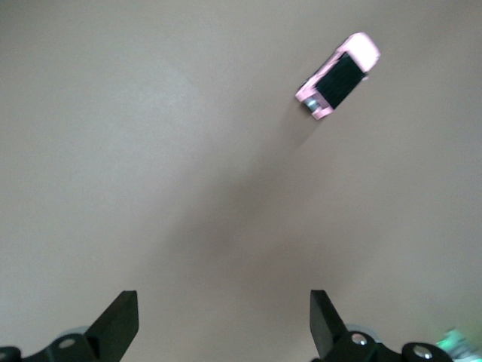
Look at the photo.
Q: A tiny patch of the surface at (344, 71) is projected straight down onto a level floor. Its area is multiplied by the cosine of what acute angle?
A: Approx. 7 degrees
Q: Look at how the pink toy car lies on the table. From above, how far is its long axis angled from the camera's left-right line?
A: Approx. 46 degrees
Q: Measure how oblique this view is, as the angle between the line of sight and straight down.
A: Approx. 11 degrees
